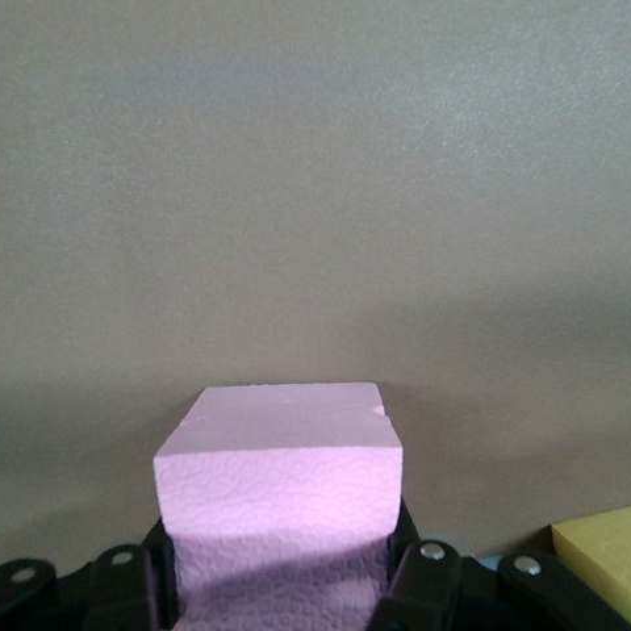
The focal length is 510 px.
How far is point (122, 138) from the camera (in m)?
0.17
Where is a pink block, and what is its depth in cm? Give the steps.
Location: (278, 476)
Endpoints: (160, 509), (398, 505)
Span in pixels = √((398 − 160)² + (509 − 505)²) = 238 px
Physical span ≈ 5.6 cm
Depth = focal length × physical span ÷ span in pixels = 510 × 5.6 ÷ 238 = 12.0 cm
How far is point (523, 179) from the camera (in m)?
0.18
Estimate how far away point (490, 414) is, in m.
0.19
